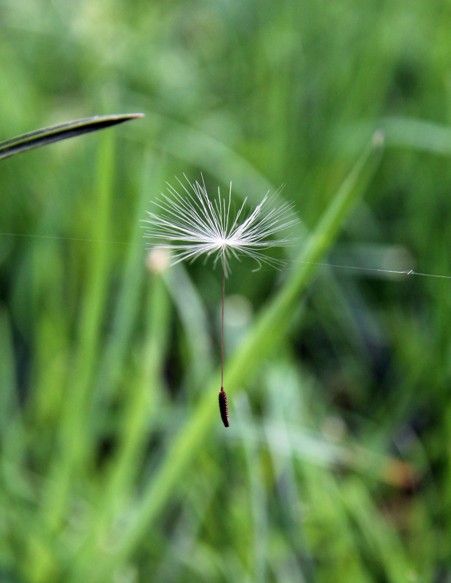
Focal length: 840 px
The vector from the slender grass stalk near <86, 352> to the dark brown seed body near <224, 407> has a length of 3 centimeters.
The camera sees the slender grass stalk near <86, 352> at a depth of 9 centimeters.
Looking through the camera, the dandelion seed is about 8 centimeters away.
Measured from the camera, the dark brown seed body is 6 centimeters away.
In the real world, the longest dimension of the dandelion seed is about 2 centimeters.
